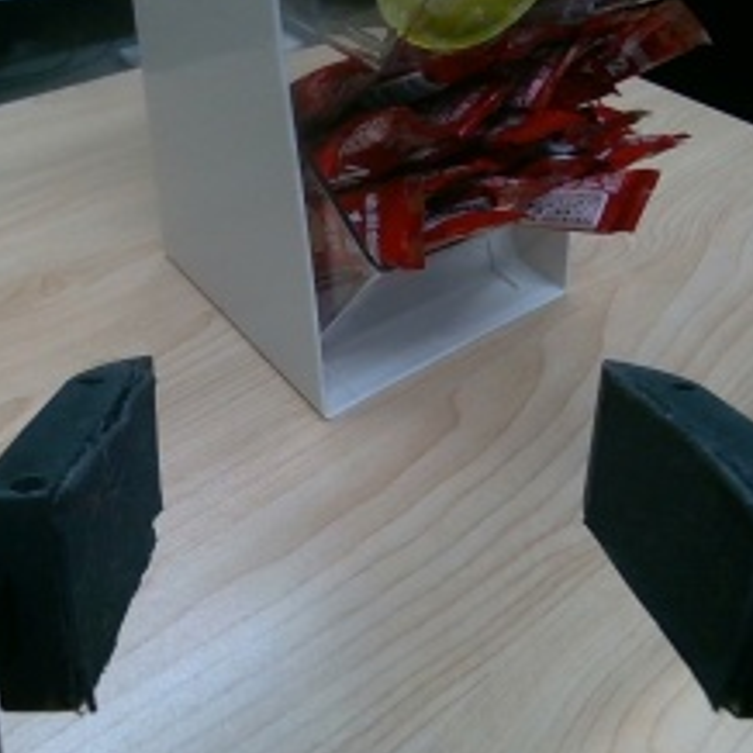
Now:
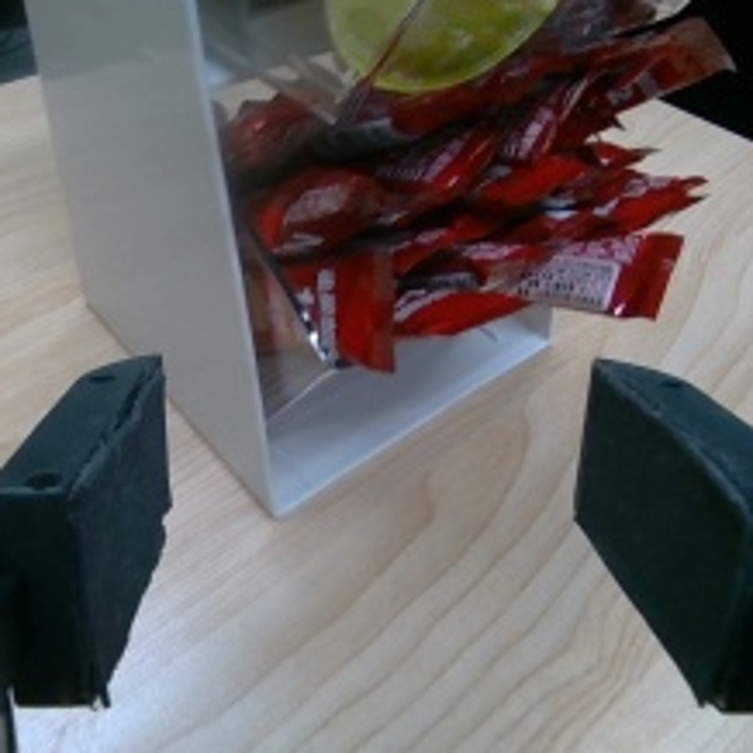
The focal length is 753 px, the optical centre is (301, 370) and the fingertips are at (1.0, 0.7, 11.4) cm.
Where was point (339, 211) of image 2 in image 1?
[382, 140]
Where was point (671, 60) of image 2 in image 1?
[658, 35]
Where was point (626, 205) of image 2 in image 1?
[618, 151]
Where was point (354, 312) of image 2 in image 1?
[393, 226]
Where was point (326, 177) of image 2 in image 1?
[372, 115]
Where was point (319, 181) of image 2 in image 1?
[367, 117]
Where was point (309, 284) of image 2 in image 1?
[357, 207]
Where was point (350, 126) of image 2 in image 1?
[391, 79]
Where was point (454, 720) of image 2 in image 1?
[471, 569]
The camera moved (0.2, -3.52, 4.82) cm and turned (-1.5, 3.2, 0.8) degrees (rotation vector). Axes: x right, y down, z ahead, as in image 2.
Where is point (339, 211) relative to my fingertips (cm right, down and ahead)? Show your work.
In image 1: (382, 140)
Lens distortion: small
Without the rotation = (382, 140) rotated by (1.5, -3.2, -0.8) degrees = (337, 118)
Shift in y = 118 - 211 = -93 px
Pixels from centre = 118 - 370 = -252 px
Depth = (focal length * move down - pixels from centre * move ahead) / shift = (753 * (-3.52) - (-252) * 4.82) / (-93) = (-2650.56 - (-1214.64)) / (-93) = -1435.92 / (-93) = 15.4 cm
Right of the camera = (x - centre x) * depth / focal length = (339 - 301) * 15.4 / 753 = 0.8 cm
Down from the camera = (y - centre y) * depth / focal length = (211 - 370) * 15.4 / 753 = -3.3 cm
Offset = (right, down, depth) - fingertips = (0.8, -3.3, 15.4) - (1.0, 0.7, 11.4) = (-0.2, -4.0, 4.0) cm
Between the fingers? no
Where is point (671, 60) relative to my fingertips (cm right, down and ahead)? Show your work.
In image 1: (658, 35)
Lens distortion: small
Without the rotation = (658, 35) rotated by (1.5, -3.2, -0.8) degrees = (607, 15)
Shift in x = 607 - 671 = -64 px
Pixels from centre = 607 - 301 = 306 px
Depth = (focal length * move right - pixels from centre * move ahead) / shift = (753 * 0.2 - 306 * 4.82) / (-64) = (150.6 - 1474.92) / (-64) = -1324.32 / (-64) = 20.7 cm
Right of the camera = (x - centre x) * depth / focal length = (671 - 301) * 20.7 / 753 = 10.2 cm
Down from the camera = (y - centre y) * depth / focal length = (60 - 370) * 20.7 / 753 = -8.5 cm
Offset = (right, down, depth) - fingertips = (10.2, -8.5, 20.7) - (1.0, 0.7, 11.4) = (9.2, -9.2, 9.3) cm
Between the fingers? no
